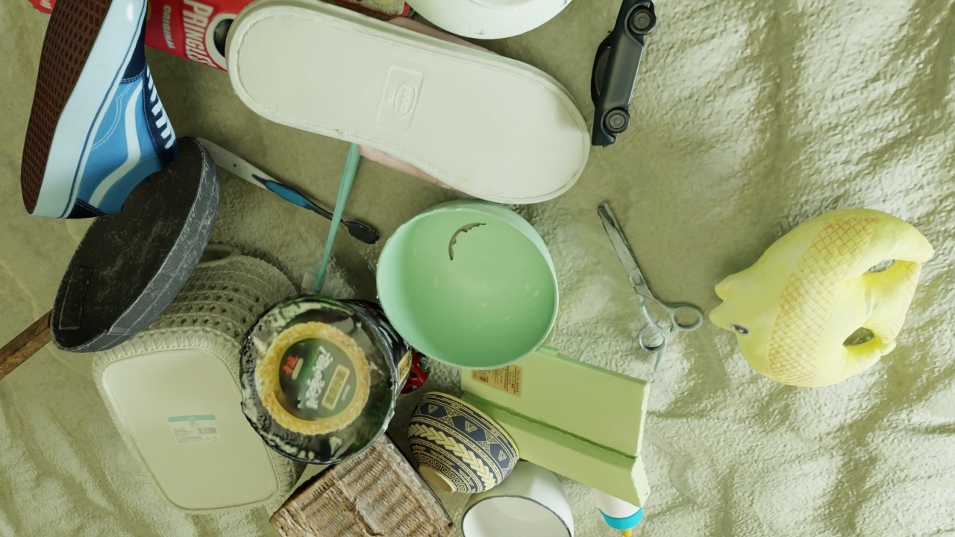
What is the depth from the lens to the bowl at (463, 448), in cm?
66.1
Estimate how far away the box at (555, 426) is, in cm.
61.7
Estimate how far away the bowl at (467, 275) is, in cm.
57.4
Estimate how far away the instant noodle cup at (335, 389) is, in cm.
59.5
